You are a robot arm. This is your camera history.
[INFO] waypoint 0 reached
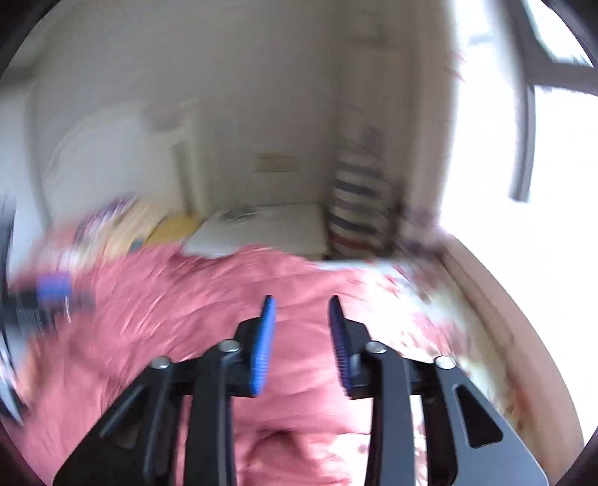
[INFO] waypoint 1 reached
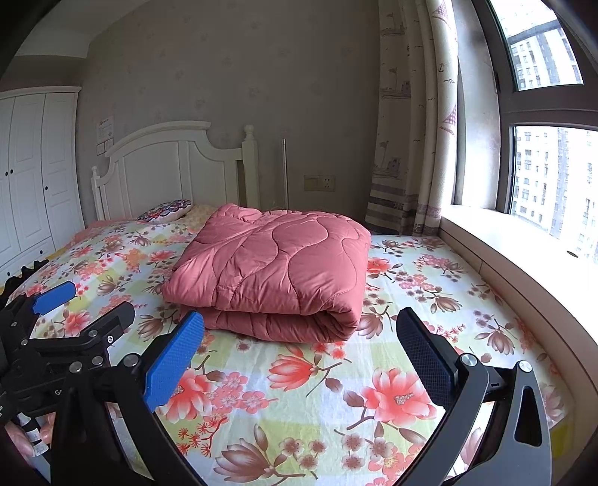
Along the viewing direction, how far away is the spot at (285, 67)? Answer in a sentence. The camera's distance to the spot at (285, 67) comes out to 100.5 cm.
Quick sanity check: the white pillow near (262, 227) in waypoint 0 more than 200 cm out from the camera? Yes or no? no
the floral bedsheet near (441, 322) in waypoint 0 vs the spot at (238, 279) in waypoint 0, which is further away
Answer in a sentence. Of the pair the floral bedsheet near (441, 322) in waypoint 0 and the spot at (238, 279) in waypoint 0, the one farther out is the spot at (238, 279) in waypoint 0.
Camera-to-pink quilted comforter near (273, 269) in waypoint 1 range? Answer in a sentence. The camera's distance to the pink quilted comforter near (273, 269) in waypoint 1 comes out to 25.5 cm.
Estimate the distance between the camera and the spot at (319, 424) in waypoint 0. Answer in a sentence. The camera's distance to the spot at (319, 424) in waypoint 0 comes out to 14.1 cm.
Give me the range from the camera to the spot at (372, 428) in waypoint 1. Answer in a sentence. Seen from the camera, the spot at (372, 428) in waypoint 1 lies at a depth of 15.8 cm.
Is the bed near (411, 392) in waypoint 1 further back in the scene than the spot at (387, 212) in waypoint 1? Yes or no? no
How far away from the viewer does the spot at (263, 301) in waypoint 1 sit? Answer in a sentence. The range from the camera to the spot at (263, 301) in waypoint 1 is 23.7 cm.
